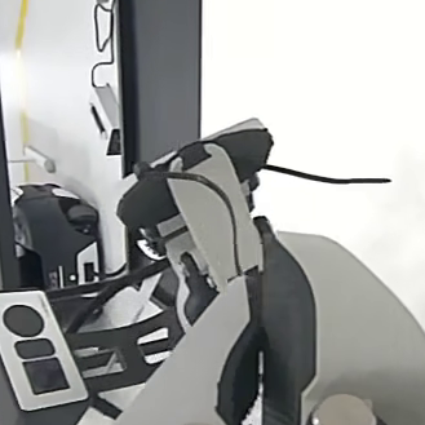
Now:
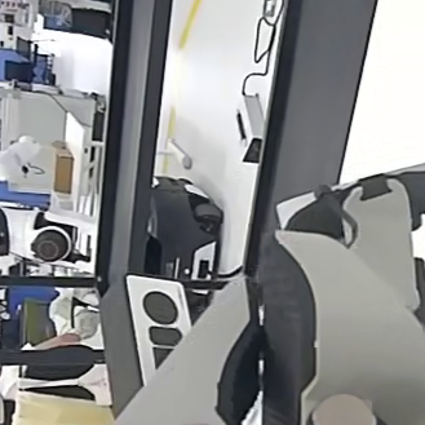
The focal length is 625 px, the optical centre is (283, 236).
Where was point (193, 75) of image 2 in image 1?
[36, 74]
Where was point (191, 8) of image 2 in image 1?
[21, 4]
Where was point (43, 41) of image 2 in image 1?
out of view
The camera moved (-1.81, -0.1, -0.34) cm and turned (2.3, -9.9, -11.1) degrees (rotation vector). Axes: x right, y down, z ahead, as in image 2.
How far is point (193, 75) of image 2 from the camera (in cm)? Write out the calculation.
In image 1: (36, 74)
Lens distortion: small
Corrected for the turn = (36, 74) rotated by (-2.3, 9.9, 11.1) degrees = (186, 75)
Shift in x = 186 - 193 = -7 px, too small to triangulate
Depth by eye ~ 328.0 cm
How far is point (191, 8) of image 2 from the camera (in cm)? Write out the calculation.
In image 1: (21, 4)
Lens distortion: too large to triangulate
Depth by eye ~ 333.3 cm
